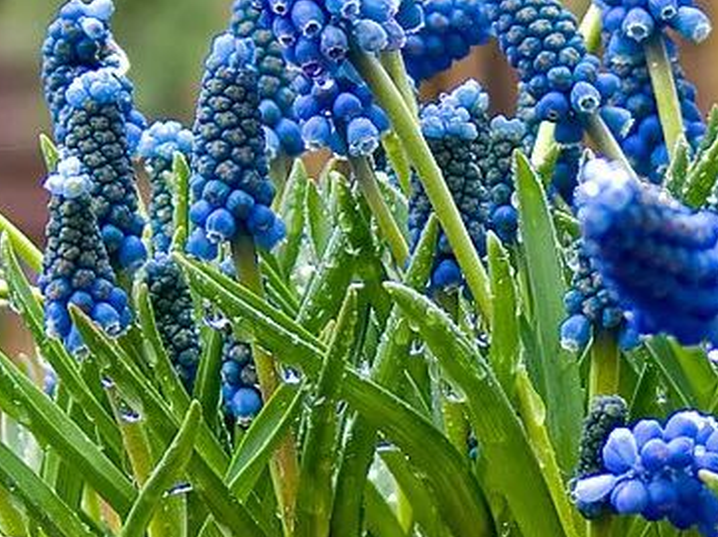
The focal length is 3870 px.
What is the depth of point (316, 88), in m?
0.704
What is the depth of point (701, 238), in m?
0.586
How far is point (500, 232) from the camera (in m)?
0.771
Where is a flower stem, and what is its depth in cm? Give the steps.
Location: (429, 177)
Edge pixels: (365, 52), (488, 314)
Size in pixels = √((488 − 365)² + (314 − 52)²) = 289 px
Real size ≈ 5.3 cm
Depth = focal length × real size ÷ size in pixels = 3870 × 5.3 ÷ 289 = 71.0 cm
